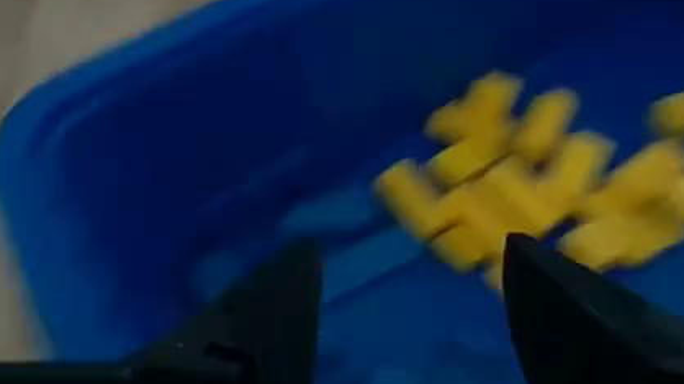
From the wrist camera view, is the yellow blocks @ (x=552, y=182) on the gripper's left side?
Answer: No
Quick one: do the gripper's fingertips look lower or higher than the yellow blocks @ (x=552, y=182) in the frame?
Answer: Lower
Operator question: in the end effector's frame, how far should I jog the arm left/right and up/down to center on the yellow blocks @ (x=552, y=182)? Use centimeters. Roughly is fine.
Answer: 14 centimeters right, 10 centimeters down
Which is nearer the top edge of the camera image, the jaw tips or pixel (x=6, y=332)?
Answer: The jaw tips
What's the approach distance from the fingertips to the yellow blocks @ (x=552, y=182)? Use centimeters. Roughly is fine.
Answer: Approx. 28 centimeters
